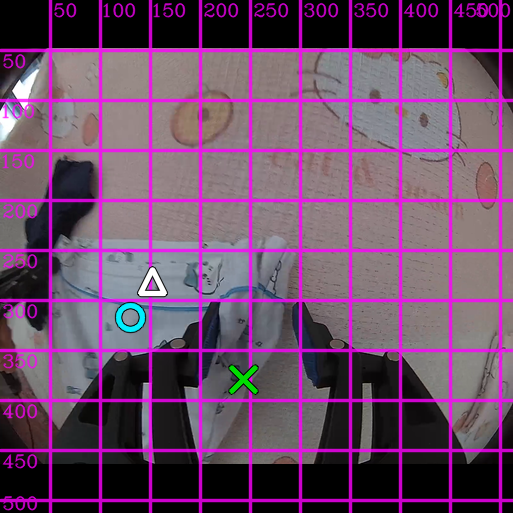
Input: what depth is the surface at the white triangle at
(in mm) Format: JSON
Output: {"result_mm": 162}
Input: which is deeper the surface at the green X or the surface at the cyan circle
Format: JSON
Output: {"result": "surface at the cyan circle"}
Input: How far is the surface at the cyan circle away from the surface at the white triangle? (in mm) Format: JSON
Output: {"result_mm": 45}
